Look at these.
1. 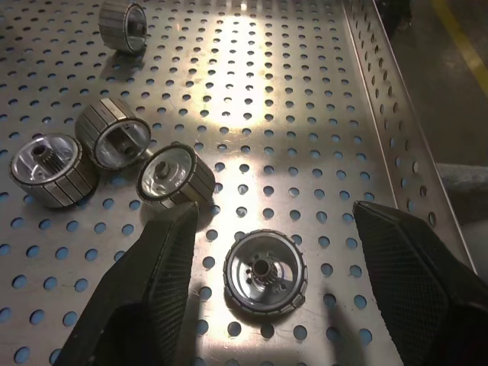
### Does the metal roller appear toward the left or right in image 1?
left

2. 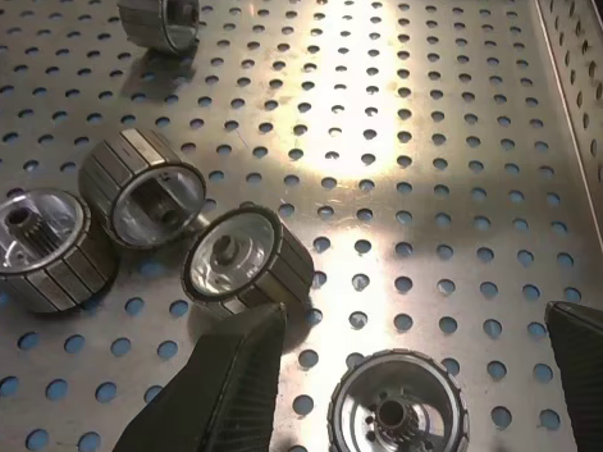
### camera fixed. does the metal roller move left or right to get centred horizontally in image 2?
right

